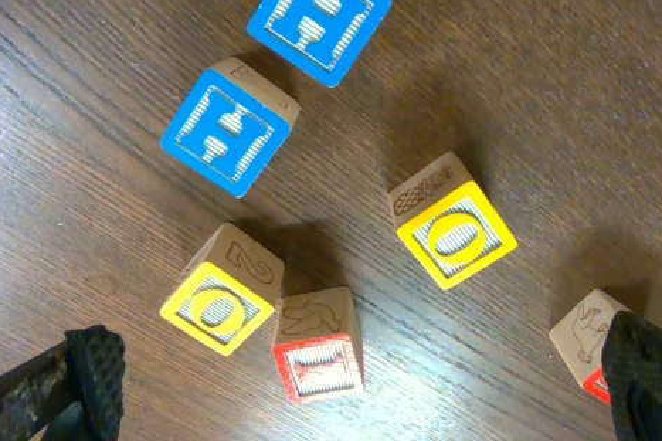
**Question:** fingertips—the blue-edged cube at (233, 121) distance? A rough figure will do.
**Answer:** About 3 inches.

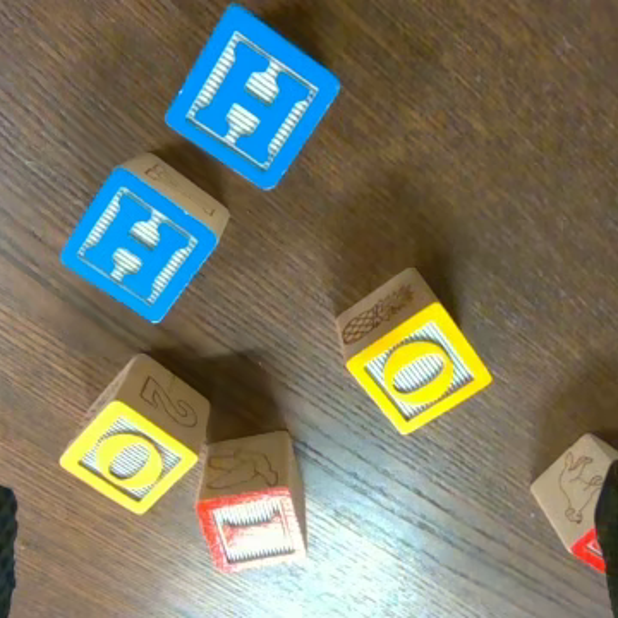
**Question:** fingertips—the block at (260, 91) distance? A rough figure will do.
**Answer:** About 3 inches.

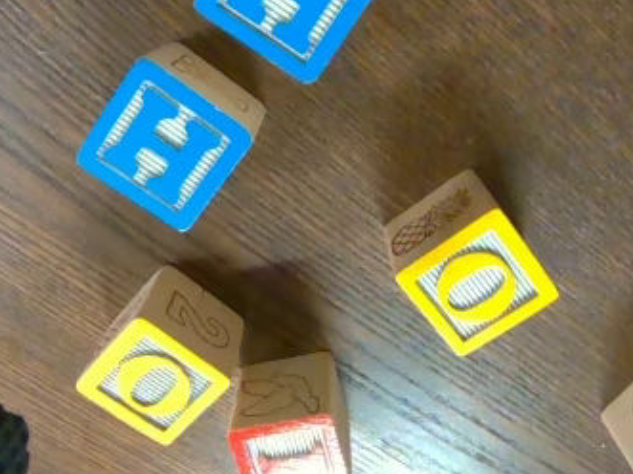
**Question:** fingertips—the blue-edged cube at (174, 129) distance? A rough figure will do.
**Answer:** About 3 inches.

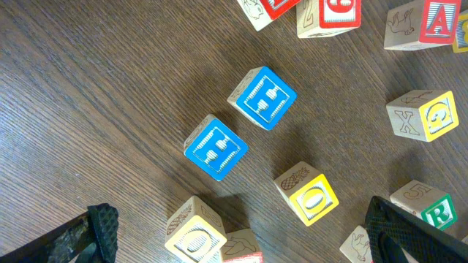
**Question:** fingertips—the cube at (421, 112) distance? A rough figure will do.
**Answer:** About 7 inches.

